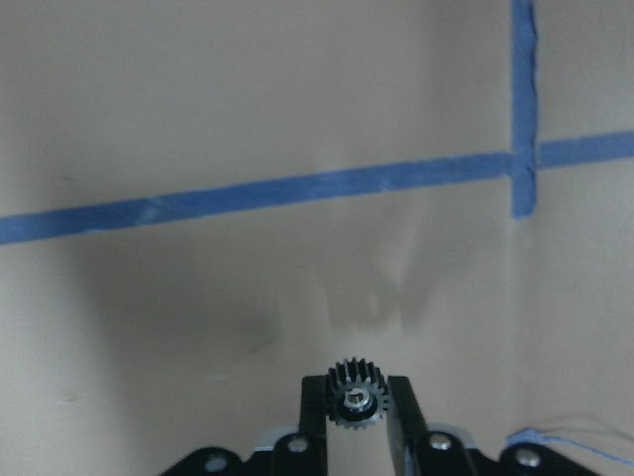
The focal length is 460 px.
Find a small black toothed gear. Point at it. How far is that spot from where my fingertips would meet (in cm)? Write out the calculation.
Where the fingertips would meet: at (355, 404), depth ≈ 16.0 cm
Small black toothed gear: at (358, 391), depth ≈ 15.5 cm
Forward = object depth − fingertip depth = 15.5 − 16.0 = -0.5 cm
Right of the fingertips ≈ 0.1 cm
Down from the fingertips ≈ -0.6 cm
Distance = √(forward² + right² + down²) = √((-0.5)² + 0.1² + (-0.6)²) = 0.8 cm
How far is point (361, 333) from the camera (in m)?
0.190
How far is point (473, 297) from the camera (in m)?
0.187
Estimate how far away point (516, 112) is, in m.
0.164
